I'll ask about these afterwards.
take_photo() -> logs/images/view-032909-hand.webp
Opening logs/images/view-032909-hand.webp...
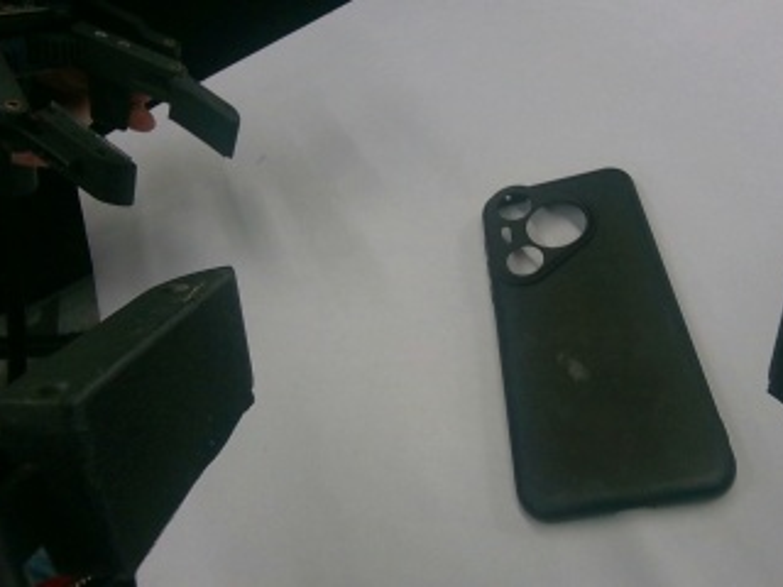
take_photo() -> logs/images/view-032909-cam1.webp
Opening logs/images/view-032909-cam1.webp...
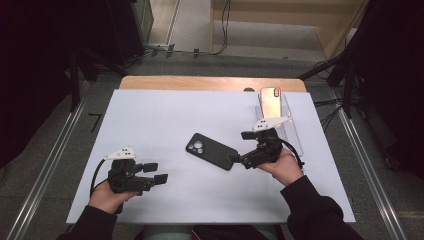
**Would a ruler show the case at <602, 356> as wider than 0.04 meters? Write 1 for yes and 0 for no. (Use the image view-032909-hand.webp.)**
1

